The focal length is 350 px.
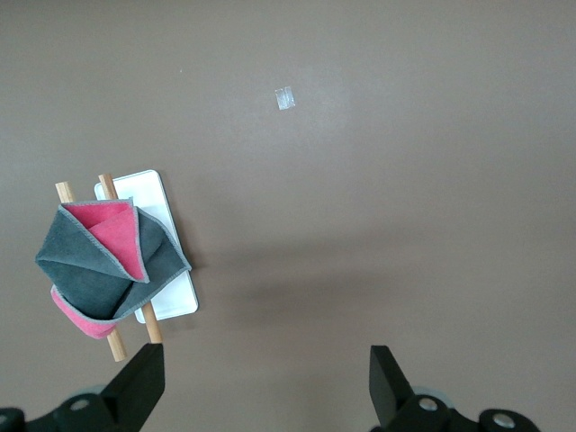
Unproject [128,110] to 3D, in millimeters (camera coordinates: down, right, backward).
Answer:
(-170, -252, -538)

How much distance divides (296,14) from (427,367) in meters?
0.597

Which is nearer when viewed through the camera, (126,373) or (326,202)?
(126,373)

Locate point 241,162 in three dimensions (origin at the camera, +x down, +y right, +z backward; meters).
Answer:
(-0.089, -0.077, -0.544)

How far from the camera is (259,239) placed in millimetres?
561

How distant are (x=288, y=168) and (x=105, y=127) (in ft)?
0.965

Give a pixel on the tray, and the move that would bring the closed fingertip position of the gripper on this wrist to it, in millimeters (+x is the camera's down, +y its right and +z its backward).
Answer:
[179,297], offset (66, -173, -410)

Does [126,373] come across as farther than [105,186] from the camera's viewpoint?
No

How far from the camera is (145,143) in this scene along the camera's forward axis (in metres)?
0.545

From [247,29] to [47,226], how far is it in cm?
45.3

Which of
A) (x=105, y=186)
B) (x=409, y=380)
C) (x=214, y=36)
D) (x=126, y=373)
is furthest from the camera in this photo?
(x=409, y=380)

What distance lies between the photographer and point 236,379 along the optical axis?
0.600 m

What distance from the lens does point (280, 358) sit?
59.1 centimetres

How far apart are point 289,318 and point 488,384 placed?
355 millimetres

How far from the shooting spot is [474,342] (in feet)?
1.879

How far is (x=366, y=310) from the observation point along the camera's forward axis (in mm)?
572

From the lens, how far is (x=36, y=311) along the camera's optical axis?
59.6 centimetres

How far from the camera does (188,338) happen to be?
59.2 centimetres
